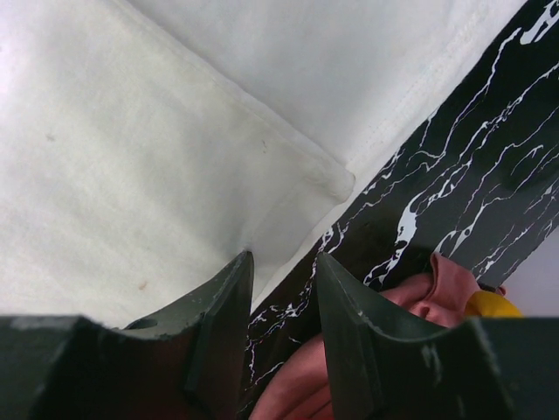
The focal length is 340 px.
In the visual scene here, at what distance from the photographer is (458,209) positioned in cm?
21.1

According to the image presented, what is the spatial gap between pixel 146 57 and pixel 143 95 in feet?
0.04

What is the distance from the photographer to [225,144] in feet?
0.40

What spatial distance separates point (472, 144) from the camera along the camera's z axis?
0.604ft

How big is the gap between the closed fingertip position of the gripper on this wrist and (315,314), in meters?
0.07

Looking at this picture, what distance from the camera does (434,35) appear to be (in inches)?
5.35

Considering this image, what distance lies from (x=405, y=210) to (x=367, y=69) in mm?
86

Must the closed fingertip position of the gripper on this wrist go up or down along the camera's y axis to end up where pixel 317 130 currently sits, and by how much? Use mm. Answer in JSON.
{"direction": "up", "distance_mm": 52}

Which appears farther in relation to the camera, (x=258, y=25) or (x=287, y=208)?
(x=287, y=208)

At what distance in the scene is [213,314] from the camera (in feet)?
0.27

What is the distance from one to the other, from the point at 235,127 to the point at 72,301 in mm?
89

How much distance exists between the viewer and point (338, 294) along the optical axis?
0.09 meters

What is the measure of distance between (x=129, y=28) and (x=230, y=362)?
3.96 inches

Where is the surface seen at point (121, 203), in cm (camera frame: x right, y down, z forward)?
(-5.4, -0.3, 11.5)

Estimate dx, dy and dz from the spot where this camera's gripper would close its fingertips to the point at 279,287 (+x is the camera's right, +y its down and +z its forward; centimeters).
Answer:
(0.0, 1.8, 2.6)

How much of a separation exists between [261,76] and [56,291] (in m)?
0.11

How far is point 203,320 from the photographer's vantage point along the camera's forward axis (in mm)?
75

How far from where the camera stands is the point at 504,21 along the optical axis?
14.8 centimetres

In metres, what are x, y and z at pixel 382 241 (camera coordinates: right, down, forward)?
(0.056, 0.015, 0.193)

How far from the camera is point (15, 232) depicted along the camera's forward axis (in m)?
0.10

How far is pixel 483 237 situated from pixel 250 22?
22.4 centimetres

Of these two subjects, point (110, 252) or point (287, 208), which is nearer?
point (110, 252)

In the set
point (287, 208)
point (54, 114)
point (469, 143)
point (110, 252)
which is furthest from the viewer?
point (469, 143)

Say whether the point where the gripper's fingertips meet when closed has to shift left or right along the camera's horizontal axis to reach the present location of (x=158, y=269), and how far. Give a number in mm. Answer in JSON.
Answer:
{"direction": "left", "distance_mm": 48}

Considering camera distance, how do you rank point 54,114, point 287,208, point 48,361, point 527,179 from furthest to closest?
point 527,179
point 287,208
point 54,114
point 48,361

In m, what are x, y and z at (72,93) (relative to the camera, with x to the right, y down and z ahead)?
(-0.058, -0.033, 0.093)

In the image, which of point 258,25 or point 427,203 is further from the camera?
point 427,203
